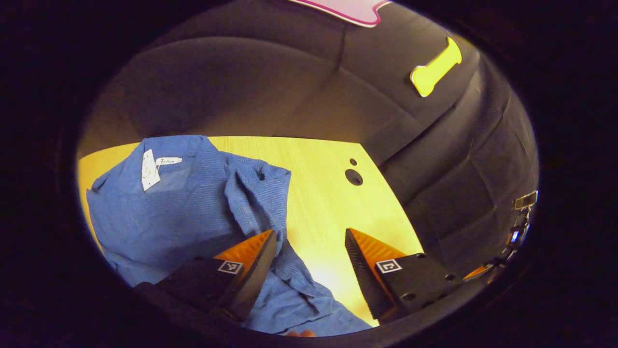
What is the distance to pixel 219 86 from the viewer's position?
16.7 centimetres

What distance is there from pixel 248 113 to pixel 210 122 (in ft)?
0.247

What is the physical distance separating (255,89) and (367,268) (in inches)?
11.14

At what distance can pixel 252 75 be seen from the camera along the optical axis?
16.8cm

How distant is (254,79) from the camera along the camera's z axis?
179mm

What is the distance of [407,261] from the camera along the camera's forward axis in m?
0.071

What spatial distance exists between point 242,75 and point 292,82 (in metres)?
0.086

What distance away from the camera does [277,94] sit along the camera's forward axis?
22.3 centimetres

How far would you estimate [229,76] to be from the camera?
15.7cm

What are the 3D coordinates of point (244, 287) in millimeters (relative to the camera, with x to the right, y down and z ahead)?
(-37, 70, 60)

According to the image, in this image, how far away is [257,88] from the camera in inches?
7.65

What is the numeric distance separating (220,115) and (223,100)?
0.034 metres

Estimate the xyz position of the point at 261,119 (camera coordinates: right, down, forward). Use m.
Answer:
(-0.089, -0.127, 0.265)

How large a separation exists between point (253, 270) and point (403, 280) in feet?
0.304

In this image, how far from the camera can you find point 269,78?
0.611 ft

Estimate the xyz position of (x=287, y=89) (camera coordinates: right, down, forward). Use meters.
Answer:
(-0.037, -0.171, 0.220)

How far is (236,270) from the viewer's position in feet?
0.226
